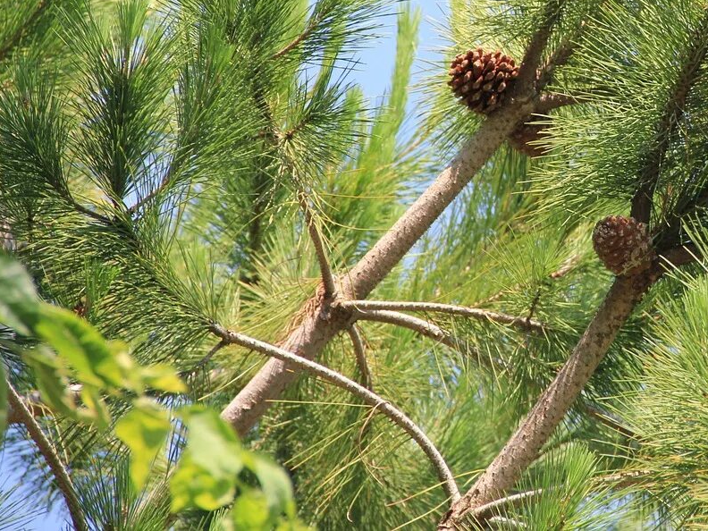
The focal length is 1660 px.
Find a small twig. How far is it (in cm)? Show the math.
Pixel: (359, 391)
Opposite edges: (213, 325), (460, 493)
Apparent size = √((460 - 213)² + (493 - 325)²) = 299 px
True size ≈ 37.4 cm
Depth = focal length × true size / apparent size = 1660 × 37.4 / 299 = 207.6 cm
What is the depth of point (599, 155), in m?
1.943
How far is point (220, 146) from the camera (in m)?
2.067
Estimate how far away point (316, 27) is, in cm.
228.4
